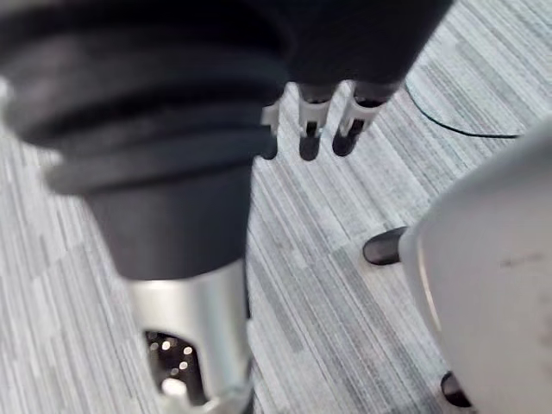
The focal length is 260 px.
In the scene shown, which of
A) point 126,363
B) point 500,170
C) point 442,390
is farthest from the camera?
point 126,363

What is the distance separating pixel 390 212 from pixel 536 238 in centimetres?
42.7

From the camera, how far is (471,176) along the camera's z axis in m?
0.188

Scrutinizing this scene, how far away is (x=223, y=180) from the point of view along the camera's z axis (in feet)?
0.297

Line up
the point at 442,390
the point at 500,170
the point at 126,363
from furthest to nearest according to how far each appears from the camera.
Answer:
the point at 126,363, the point at 442,390, the point at 500,170

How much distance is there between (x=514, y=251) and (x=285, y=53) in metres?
0.177

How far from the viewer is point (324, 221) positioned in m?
0.596

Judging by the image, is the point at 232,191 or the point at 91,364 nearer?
the point at 232,191

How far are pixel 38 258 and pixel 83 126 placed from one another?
3.851 ft

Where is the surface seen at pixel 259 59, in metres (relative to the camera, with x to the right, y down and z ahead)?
(-0.003, -0.045, 0.075)

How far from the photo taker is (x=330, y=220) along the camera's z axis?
0.592 m

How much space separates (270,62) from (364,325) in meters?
0.567

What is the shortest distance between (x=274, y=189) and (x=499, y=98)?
0.510 m

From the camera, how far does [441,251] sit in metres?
0.194

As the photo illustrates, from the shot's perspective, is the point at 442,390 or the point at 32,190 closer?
the point at 442,390

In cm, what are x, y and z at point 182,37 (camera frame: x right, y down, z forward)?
(-2.3, -4.7, 6.8)

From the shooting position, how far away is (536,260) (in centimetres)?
14.3

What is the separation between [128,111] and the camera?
0.243ft

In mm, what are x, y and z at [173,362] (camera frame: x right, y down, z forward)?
(-42, 64, 113)

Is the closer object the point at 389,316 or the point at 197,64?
the point at 197,64

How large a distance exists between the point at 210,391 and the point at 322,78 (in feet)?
0.426

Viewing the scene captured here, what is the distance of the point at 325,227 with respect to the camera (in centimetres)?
59.3

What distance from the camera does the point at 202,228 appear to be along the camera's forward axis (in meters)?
0.094
